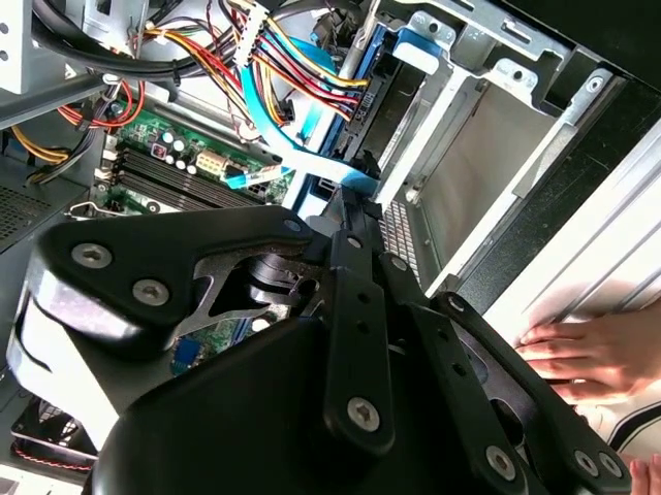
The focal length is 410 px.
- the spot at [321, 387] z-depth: 67mm
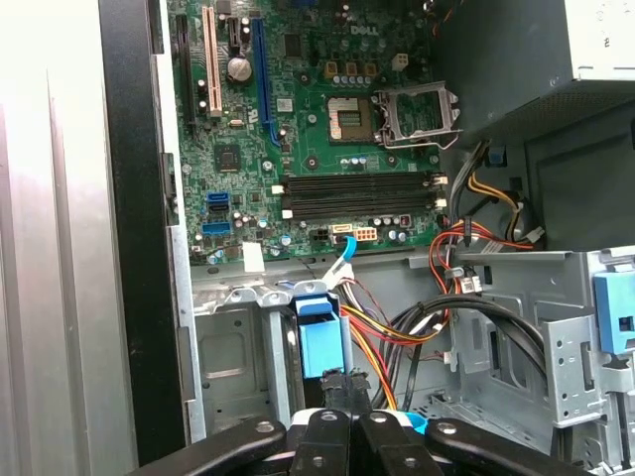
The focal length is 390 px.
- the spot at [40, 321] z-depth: 305mm
